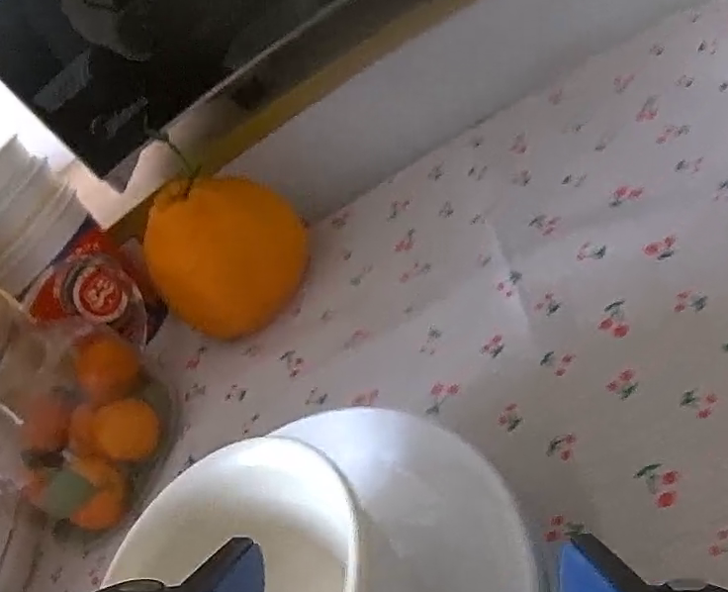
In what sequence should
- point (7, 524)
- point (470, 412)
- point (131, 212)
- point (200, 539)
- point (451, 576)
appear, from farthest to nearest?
point (131, 212), point (7, 524), point (470, 412), point (200, 539), point (451, 576)

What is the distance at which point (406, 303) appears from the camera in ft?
1.238

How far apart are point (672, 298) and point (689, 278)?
12mm

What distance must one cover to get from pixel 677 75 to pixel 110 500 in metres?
0.394

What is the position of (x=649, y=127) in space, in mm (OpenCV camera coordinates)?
(147, -91, 359)

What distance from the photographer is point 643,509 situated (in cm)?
22.6

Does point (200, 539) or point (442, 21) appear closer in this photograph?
point (200, 539)

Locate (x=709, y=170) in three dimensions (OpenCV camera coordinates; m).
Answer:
(0.157, -0.061, 0.312)

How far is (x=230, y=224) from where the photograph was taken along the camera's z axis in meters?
0.409

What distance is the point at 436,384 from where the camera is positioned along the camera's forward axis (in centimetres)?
32.5

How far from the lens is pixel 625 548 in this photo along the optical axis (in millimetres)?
219

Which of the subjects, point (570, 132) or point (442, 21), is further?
point (442, 21)

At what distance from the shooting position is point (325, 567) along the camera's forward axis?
0.226 m

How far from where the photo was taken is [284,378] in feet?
1.293

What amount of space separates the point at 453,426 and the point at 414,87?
245mm

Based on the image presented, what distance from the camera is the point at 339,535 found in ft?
0.704

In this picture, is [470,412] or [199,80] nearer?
[470,412]

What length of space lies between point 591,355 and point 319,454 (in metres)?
0.129

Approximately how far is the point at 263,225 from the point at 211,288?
47mm

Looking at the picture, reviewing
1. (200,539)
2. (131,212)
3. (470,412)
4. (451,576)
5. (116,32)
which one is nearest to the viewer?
(451,576)

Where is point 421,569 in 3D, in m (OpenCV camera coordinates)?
(0.018, 0.087, 0.223)

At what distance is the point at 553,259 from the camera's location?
0.332m

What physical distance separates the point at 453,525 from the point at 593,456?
0.064 meters
